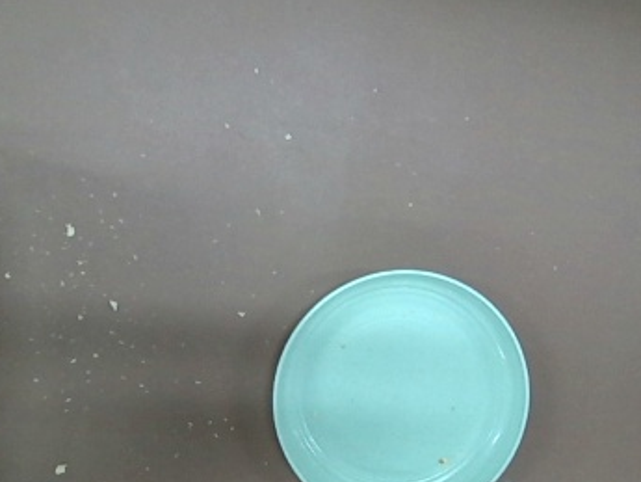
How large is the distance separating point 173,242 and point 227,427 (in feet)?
0.492

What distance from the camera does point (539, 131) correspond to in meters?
0.572

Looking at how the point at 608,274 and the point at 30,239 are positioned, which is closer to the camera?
the point at 30,239

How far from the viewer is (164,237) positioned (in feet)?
1.819

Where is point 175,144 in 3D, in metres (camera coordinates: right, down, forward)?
(-0.111, -0.074, 0.551)

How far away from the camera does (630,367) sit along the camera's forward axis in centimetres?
58.9

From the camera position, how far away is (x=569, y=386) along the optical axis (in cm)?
58.6

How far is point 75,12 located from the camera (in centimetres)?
53.9

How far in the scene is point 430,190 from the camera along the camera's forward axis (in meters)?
0.568

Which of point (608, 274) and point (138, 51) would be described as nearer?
point (138, 51)

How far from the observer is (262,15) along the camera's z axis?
0.550m

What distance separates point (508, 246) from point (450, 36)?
0.172 metres

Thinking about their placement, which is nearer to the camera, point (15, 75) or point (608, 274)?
point (15, 75)

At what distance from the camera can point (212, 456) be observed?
567 millimetres

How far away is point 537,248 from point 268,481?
0.928ft

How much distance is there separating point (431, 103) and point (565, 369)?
0.788 feet

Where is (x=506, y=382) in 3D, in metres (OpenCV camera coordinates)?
(0.146, 0.111, 0.568)

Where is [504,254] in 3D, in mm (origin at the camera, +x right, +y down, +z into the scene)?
(147, 10, 575)

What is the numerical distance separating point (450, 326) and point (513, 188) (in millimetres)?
120

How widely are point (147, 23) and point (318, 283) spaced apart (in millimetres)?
239

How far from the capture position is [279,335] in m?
0.566
